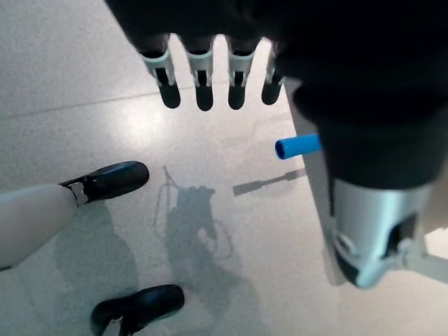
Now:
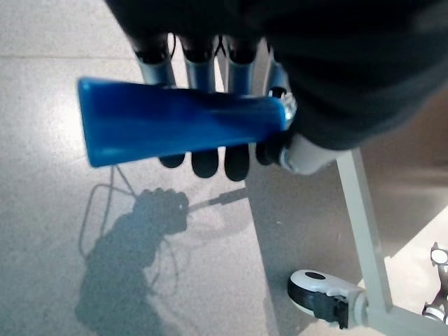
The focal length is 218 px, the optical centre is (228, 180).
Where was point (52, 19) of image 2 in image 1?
[180, 63]
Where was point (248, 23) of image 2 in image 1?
on the gripper
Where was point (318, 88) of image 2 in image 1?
on the gripper
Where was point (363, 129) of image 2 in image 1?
on the gripper
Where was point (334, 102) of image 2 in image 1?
on the gripper
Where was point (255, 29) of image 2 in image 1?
on the gripper
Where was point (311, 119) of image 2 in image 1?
on the gripper
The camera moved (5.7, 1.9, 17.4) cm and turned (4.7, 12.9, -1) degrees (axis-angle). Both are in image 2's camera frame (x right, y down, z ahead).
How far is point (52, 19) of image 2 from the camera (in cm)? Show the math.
Match in image 1: (180, 63)
Lens distortion: small
Without the rotation = (180, 63) rotated by (-4.7, -12.9, 1) degrees = (130, 76)
Shift in x = 130 - 52 = 78 px
Pixels from centre = 130 - 228 = -98 px
Depth = (focal length * move right - pixels from centre * move ahead) / shift = (218 * 5.7 - (-98) * 17.4) / 78 = (1242.6 - (-1705.2)) / 78 = 2947.8 / 78 = 37.8 cm
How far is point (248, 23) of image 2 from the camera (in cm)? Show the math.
Match in image 1: it moves with the camera, so can't triangulate
Estimated depth ≈ 6.3 cm
